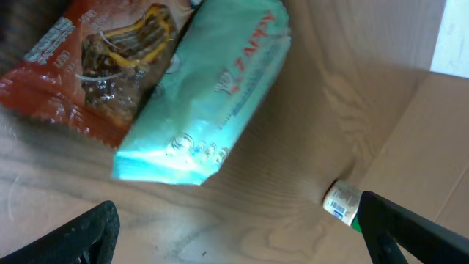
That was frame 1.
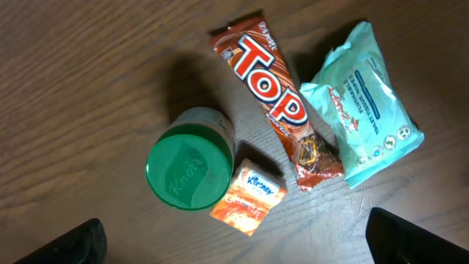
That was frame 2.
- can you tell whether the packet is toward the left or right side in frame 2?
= right
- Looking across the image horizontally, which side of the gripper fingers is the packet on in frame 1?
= left
